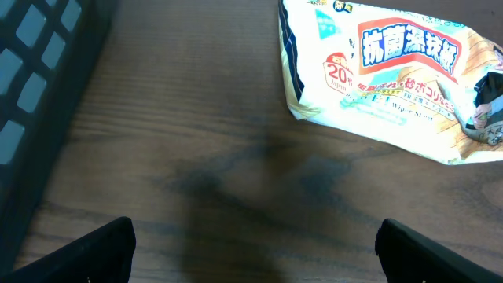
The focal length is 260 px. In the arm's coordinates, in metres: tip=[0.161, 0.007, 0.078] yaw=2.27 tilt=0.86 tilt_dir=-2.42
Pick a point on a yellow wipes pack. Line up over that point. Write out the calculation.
Yellow wipes pack: at (385, 79)
Where the gripper would land: (254, 240)
Gap right in the picture ~ 0.091 m
Gap up in the picture ~ 0.105 m
Picture right, in the arm's axes = (cos(yaw), sin(yaw)) = (cos(2.27), sin(2.27)) = (-0.644, 0.765)
Picture up, in the arm's axes = (-sin(yaw), cos(yaw)) = (-0.765, -0.644)
Move = gap right * picture right + gap up * picture up = 0.091 * (-0.644, 0.765) + 0.105 * (-0.765, -0.644) = (-0.139, 0.002) m
Goal = tip + move = (0.161, 0.007) + (-0.139, 0.002) = (0.022, 0.009) m
Distance to move = sqrt((-0.139)**2 + 0.002**2) = 0.139 m
Already lined up (within 0.02 m)? 0.139 >= 0.02, so no
